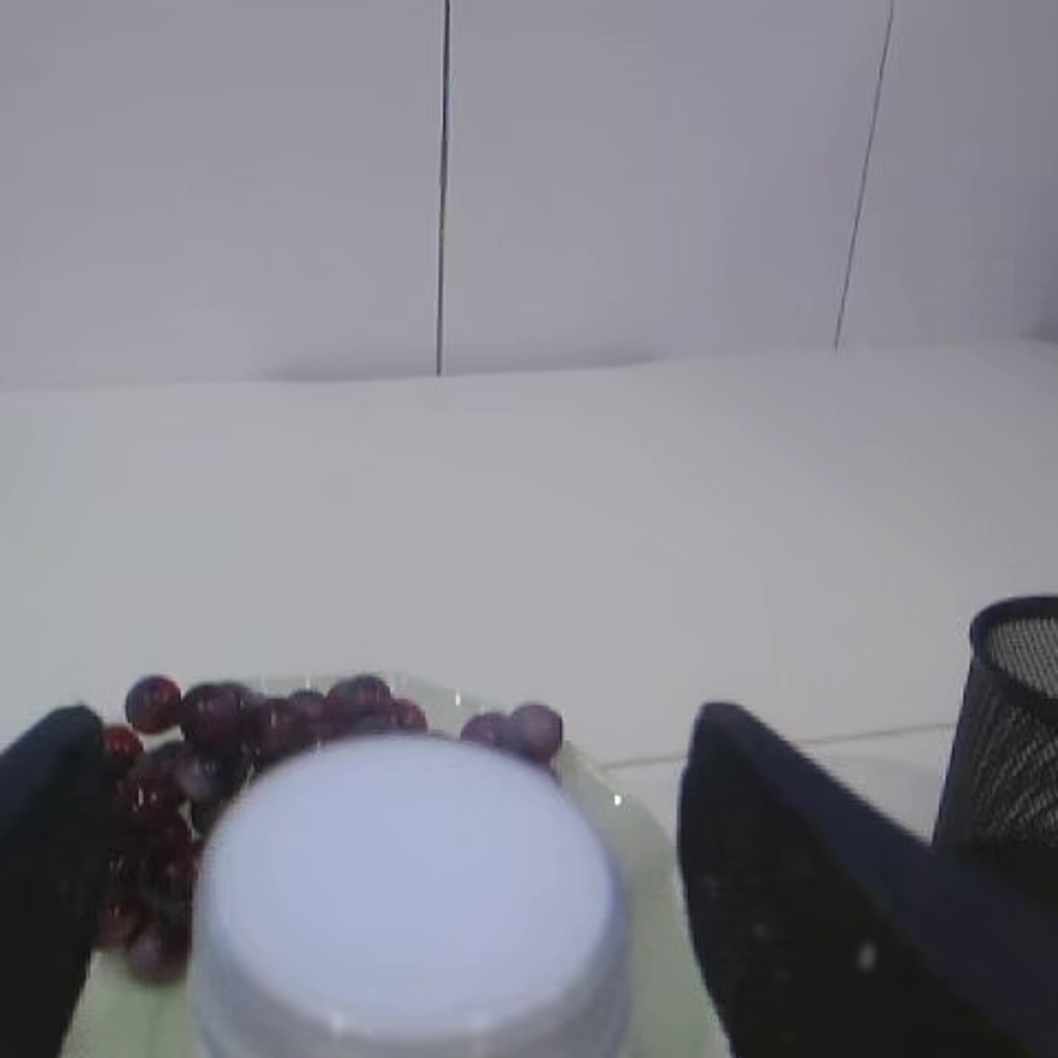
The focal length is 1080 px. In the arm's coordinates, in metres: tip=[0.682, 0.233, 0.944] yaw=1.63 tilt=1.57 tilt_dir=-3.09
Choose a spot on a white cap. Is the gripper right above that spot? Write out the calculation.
White cap: pixel (406, 895)
Spot straight below the gripper: below the picture
Offset right in the picture: about -0.001 m
Offset up in the picture: about -0.032 m (measured parallel to the ground, though from here the point appears above the landing spot)
Picture right, in the arm's axes = (cos(yaw), sin(yaw)) = (cos(1.63), sin(1.63)) = (-0.059, 0.998)
Picture up, in the arm's axes = (-sin(yaw), cos(yaw)) = (-0.998, -0.059)
Move = offset right * picture right + offset up * picture up = -0.001 * (-0.059, 0.998) + (-0.032) * (-0.998, -0.059) = (0.032, 0.001) m
Target = tip + move = (0.682, 0.233) + (0.032, 0.001) = (0.714, 0.234) m
Distance to move = sqrt(0.032^2 + 0.001^2) = 0.032 m
Lined up (within 0.02 m)? 0.032 >= 0.02, so no
